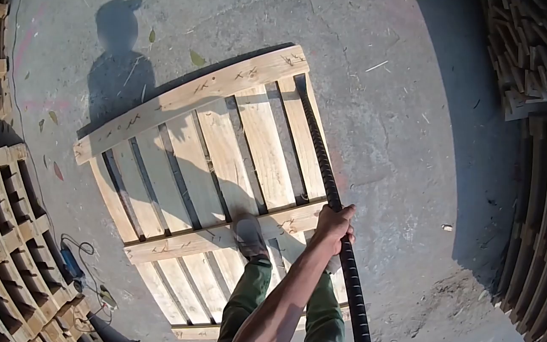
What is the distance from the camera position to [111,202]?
3.417 feet

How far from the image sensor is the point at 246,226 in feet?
2.994

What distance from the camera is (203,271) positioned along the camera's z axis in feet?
3.551

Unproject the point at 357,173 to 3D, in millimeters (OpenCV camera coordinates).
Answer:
(312, 4, 937)

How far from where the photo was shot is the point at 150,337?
4.294 feet

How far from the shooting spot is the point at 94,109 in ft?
3.167

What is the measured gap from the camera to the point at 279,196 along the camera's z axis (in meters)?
0.969

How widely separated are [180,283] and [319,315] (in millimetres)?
732

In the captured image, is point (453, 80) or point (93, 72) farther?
point (93, 72)

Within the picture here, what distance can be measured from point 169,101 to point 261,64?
0.342 meters

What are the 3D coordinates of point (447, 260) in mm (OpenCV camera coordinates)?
(891, 429, 1050)

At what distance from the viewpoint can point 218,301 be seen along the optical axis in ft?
3.668

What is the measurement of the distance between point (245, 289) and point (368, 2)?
1.105 metres

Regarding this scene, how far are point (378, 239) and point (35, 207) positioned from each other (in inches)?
74.67

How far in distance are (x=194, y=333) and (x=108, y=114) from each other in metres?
1.213

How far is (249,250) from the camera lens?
36.41 inches

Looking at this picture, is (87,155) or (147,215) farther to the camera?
(147,215)

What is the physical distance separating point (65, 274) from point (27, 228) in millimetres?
411

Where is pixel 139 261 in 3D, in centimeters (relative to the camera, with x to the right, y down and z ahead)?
(-65.2, 42.7, 109.3)

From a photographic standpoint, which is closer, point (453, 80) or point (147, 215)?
point (453, 80)

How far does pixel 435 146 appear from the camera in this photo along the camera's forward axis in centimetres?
89.5
